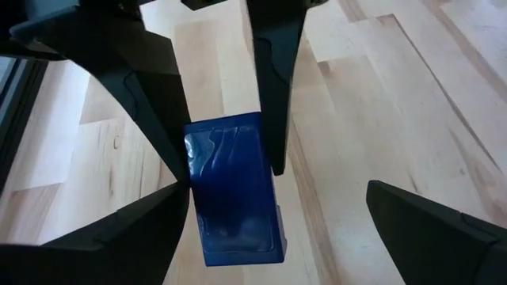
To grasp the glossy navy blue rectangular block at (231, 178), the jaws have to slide left.
